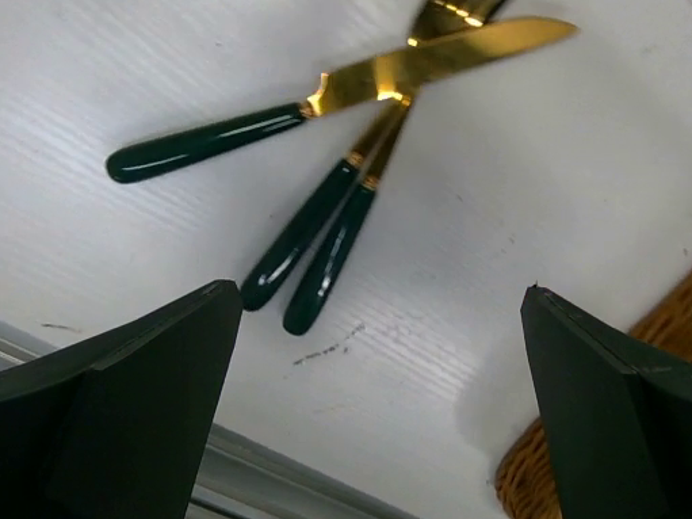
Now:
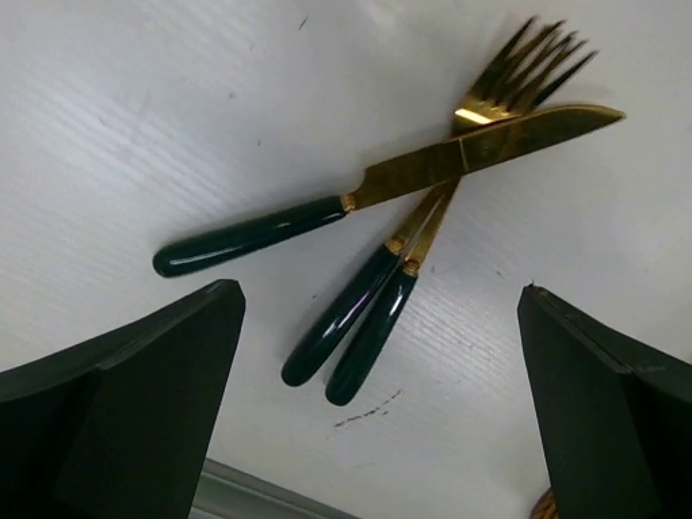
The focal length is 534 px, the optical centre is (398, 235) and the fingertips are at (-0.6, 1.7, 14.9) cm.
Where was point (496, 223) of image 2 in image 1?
[455, 140]
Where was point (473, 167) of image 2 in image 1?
[431, 78]
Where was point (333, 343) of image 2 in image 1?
[291, 265]
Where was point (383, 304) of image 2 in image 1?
[342, 225]
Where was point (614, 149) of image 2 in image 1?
[569, 66]
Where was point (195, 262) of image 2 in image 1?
[151, 167]
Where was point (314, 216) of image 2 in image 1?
[272, 122]
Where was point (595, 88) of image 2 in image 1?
out of view
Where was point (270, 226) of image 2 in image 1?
[227, 132]
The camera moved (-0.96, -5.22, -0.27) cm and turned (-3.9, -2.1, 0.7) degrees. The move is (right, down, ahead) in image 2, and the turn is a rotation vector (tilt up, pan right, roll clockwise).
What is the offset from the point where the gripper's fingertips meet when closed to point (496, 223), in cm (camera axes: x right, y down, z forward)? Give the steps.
In image 1: (455, 140)
Lens distortion: small
Corrected for the turn = (455, 140) rotated by (3.9, 2.1, -0.7) degrees = (474, 101)
Shift in y = 101 - 223 = -122 px
Pixels from centre = 101 - 235 = -134 px
Depth = (focal length × move down - pixels from centre × move ahead) / shift = (534 × (-5.22) - (-134) × (-0.27)) / (-122) = (-2787.48 - 36.18) / (-122) = -2823.66 / (-122) = 23.1 cm
Right of the camera = (x - centre x) × depth / focal length = (496 - 398) × 23.1 / 534 = 4.2 cm
Down from the camera = (y - centre y) × depth / focal length = (223 - 235) × 23.1 / 534 = -0.5 cm
Offset = (right, down, depth) - fingertips = (4.2, -0.5, 23.1) - (-0.6, 1.7, 14.9) = (4.8, -2.2, 8.2) cm
Between the fingers? no
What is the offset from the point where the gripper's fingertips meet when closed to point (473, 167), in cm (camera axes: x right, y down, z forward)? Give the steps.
In image 1: (431, 78)
Lens distortion: small
Corrected for the turn = (431, 78) rotated by (3.9, 2.1, -0.7) degrees = (449, 37)
Shift in y = 37 - 167 = -130 px
Pixels from centre = 37 - 235 = -198 px
Depth = (focal length × move down - pixels from centre × move ahead) / shift = (534 × (-5.22) - (-198) × (-0.27)) / (-130) = (-2787.48 - 53.46) / (-130) = -2840.94 / (-130) = 21.9 cm
Right of the camera = (x - centre x) × depth / focal length = (473 - 398) × 21.9 / 534 = 3.1 cm
Down from the camera = (y - centre y) × depth / focal length = (167 - 235) × 21.9 / 534 = -2.8 cm
Offset = (right, down, depth) - fingertips = (3.1, -2.8, 21.9) - (-0.6, 1.7, 14.9) = (3.7, -4.5, 7.0) cm
Between the fingers? no
